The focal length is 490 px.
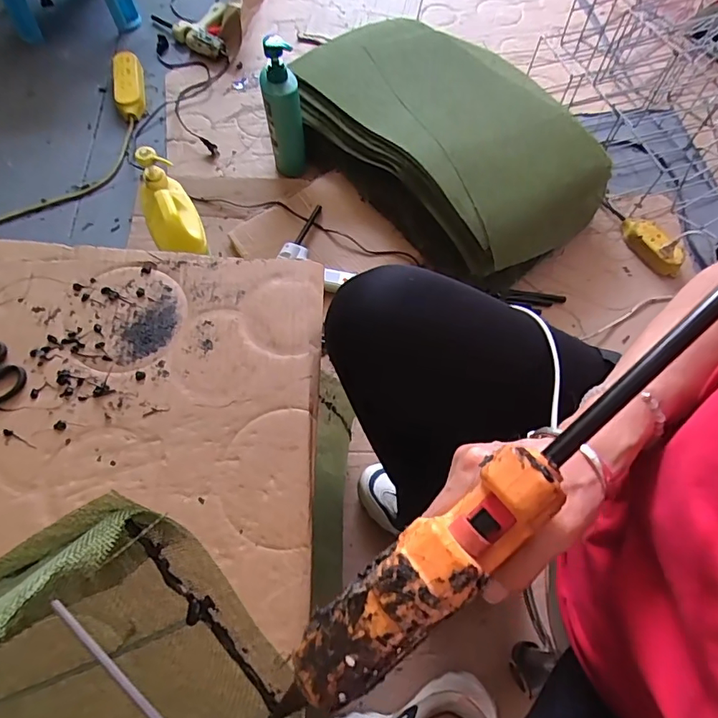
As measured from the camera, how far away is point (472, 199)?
32.31 inches

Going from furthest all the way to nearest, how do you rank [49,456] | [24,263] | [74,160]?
[74,160] → [24,263] → [49,456]

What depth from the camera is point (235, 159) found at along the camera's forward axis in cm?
104.8

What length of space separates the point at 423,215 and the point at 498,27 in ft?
2.376

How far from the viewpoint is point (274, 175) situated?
3.380 ft

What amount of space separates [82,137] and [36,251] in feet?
2.265

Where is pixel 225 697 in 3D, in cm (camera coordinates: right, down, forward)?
(-7.1, 18.0, 26.1)

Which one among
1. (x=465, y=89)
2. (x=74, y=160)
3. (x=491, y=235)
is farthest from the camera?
(x=74, y=160)

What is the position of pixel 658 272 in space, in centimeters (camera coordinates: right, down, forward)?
(57.2, -16.5, 93.6)

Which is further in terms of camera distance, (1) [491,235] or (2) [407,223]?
(2) [407,223]

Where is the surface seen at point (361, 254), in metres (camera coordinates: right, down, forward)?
(0.005, -0.196, 0.918)

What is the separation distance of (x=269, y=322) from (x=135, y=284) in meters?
0.144

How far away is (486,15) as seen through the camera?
126.4 cm

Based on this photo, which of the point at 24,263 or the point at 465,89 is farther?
the point at 465,89

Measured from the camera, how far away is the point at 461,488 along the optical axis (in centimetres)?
27.1

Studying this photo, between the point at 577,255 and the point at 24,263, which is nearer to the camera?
the point at 24,263

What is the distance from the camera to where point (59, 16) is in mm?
1205

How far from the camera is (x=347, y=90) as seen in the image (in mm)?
900

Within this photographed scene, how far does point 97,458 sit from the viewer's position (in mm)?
429

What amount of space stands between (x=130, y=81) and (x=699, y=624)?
130.0 cm

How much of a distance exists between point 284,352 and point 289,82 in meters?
0.602

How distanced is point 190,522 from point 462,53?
1.027 meters

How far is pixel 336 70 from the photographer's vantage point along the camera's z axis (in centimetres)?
92.0
